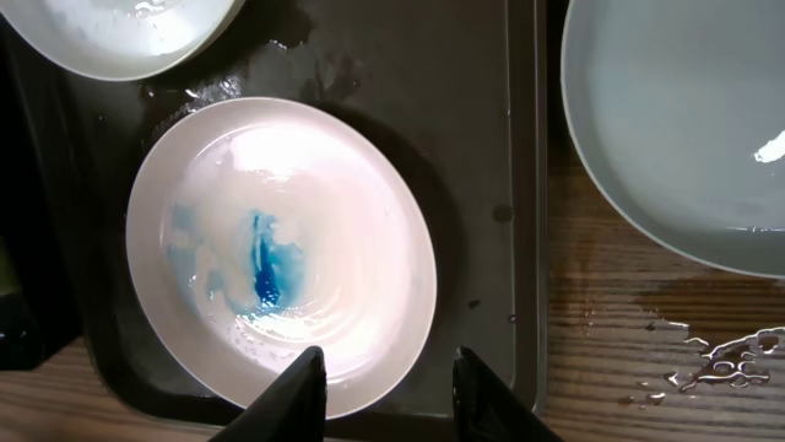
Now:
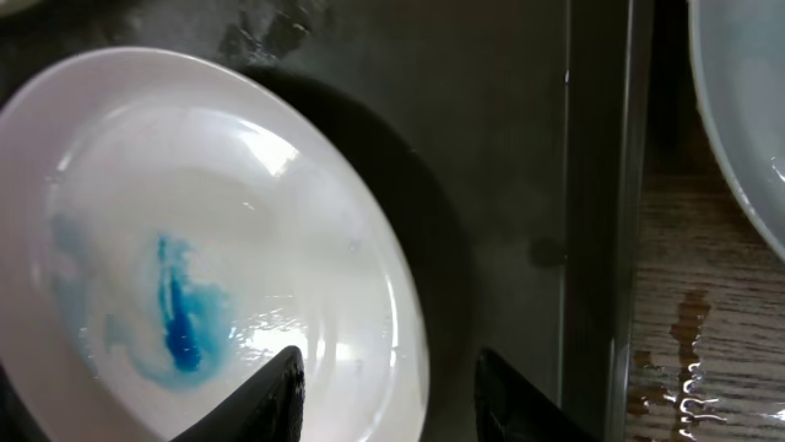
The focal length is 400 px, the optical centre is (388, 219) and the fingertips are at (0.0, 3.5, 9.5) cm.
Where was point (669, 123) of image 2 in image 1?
[564, 138]
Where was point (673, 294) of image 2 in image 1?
[574, 234]
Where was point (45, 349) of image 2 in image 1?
[166, 297]
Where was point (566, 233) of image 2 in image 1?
[512, 202]
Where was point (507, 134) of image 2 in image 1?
[476, 144]
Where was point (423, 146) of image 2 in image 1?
[428, 152]
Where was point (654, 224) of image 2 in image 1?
[560, 195]
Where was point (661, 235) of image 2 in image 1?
[564, 201]
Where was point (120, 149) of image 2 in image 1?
[228, 156]
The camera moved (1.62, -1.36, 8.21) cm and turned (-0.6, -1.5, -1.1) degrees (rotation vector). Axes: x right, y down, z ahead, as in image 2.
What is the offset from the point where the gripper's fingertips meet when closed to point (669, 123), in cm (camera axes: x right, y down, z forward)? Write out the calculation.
Match in image 1: (564, 138)
Lens distortion: small
With the camera's turn undone = (564, 138) rotated by (0.6, 1.5, 1.1) degrees = (579, 136)
Disparity in x = 579 - 669 = -90 px
Pixels from centre = 579 - 388 = 191 px
Depth = (focal length * move right - pixels from centre * move ahead) / disparity = (400 * 1.62 - 191 * 8.21) / (-90) = (648 - 1568.11) / (-90) = -920.11 / (-90) = 10.2 cm
Right of the camera = (x - centre x) * depth / focal length = (669 - 388) * 10.2 / 400 = 7.2 cm
Down from the camera = (y - centre y) * depth / focal length = (123 - 219) * 10.2 / 400 = -2.4 cm
Offset = (right, down, depth) - fingertips = (7.2, -2.4, 10.2) - (0.0, 3.5, 9.5) = (7.2, -5.9, 0.7) cm
Would the fingertips close on that exact spot? no
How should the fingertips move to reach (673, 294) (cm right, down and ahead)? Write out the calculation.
Match in image 1: (574, 234)
Lens distortion: small
With the camera's turn undone = (574, 234) rotated by (0.6, 1.5, 1.1) degrees = (587, 234)
Disparity in x = 587 - 673 = -86 px
Pixels from centre = 587 - 388 = 199 px
Depth = (focal length * move right - pixels from centre * move ahead) / disparity = (400 * 1.62 - 199 * 8.21) / (-86) = (648 - 1633.79) / (-86) = -985.79 / (-86) = 11.5 cm
Right of the camera = (x - centre x) * depth / focal length = (673 - 388) * 11.5 / 400 = 8.2 cm
Down from the camera = (y - centre y) * depth / focal length = (294 - 219) * 11.5 / 400 = 2.2 cm
Offset = (right, down, depth) - fingertips = (8.2, 2.2, 11.5) - (0.0, 3.5, 9.5) = (8.2, -1.3, 2.0) cm
Would the fingertips close on that exact spot? no
